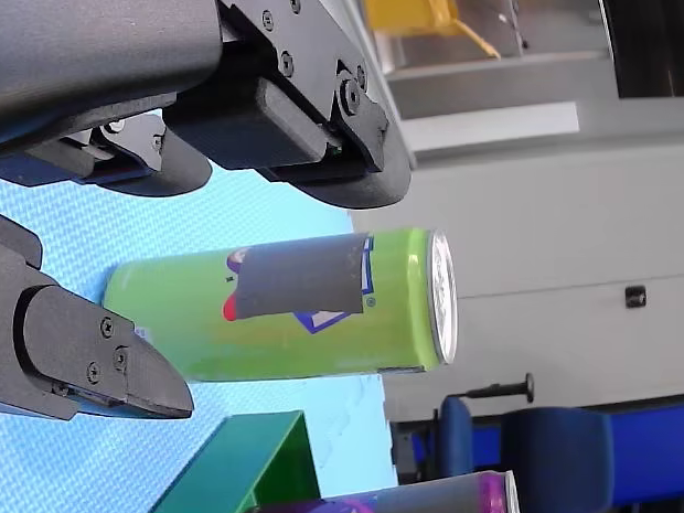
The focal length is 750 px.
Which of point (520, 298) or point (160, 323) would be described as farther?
point (520, 298)

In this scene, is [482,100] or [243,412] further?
[482,100]

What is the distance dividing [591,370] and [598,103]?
1.01m

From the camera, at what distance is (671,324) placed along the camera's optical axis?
2.56 m

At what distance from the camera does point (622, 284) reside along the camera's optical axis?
257.2cm

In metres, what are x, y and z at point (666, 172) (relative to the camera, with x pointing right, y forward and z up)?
(1.219, 2.475, 0.326)

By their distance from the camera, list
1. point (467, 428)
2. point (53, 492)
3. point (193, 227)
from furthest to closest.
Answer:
point (467, 428) → point (193, 227) → point (53, 492)

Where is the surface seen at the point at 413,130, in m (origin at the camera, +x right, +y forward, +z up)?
(0.270, 2.749, 0.471)

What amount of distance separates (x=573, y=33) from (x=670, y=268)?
94.2 centimetres

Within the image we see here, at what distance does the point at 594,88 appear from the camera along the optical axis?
256.4cm

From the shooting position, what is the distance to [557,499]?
2304mm

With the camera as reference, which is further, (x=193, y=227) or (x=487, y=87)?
(x=487, y=87)

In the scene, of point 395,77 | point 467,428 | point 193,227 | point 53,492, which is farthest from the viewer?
point 395,77

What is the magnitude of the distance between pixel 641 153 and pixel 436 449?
1.30 meters

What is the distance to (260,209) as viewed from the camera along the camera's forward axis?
0.49 m

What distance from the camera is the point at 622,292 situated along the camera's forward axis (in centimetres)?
257.7

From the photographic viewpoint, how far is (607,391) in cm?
266.1

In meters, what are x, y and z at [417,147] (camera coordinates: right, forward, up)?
(0.286, 2.764, 0.410)

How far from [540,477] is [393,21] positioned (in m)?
1.57

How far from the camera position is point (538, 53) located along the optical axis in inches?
100.51

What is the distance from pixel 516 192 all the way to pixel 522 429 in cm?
83.7

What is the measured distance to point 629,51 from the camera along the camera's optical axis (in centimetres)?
247.5

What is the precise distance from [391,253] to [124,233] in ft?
0.42
